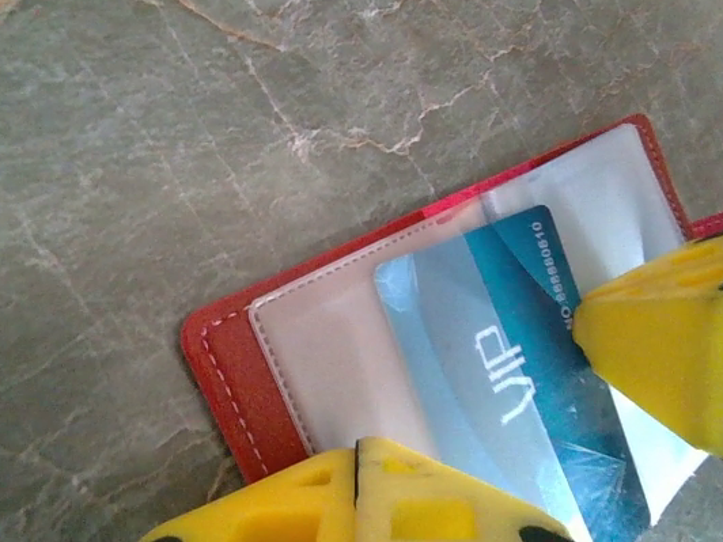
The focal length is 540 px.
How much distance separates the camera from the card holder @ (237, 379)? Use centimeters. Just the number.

8.9

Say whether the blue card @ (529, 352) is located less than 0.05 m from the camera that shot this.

nope

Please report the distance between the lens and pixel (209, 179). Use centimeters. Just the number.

9.7

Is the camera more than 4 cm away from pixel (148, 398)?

yep

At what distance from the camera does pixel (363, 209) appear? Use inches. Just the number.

4.5

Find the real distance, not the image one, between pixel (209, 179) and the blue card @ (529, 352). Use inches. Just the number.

3.1

